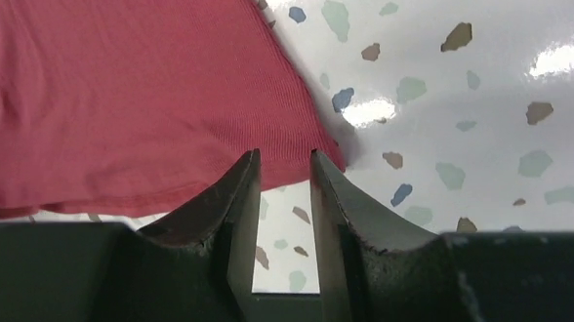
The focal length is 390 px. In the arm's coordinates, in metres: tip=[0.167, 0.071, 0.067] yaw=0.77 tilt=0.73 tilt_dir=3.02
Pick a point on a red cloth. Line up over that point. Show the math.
Red cloth: at (129, 68)
Where the gripper would land: (342, 114)
Gap right in the picture ≈ -0.158 m
Gap up in the picture ≈ 0.008 m
Picture right, in the arm's axes = (cos(yaw), sin(yaw)) = (cos(0.77), sin(0.77)) = (0.718, 0.696)
Picture up, in the arm's axes = (-sin(yaw), cos(yaw)) = (-0.696, 0.718)
Move = gap right · picture right + gap up · picture up = -0.158 · (0.718, 0.696) + 0.008 · (-0.696, 0.718) = (-0.119, -0.104) m
New position = tip + move = (0.167, 0.071) + (-0.119, -0.104) = (0.048, -0.033) m
Length of the move = √((-0.119)² + (-0.104)²) = 0.158 m
Already lined up (within 0.02 m)? 0.158 ≥ 0.02, so no
